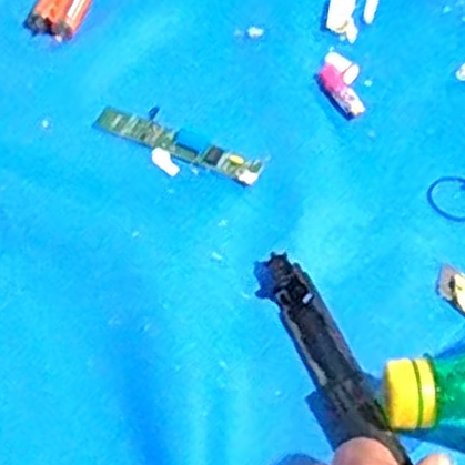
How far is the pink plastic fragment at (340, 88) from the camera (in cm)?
45.9
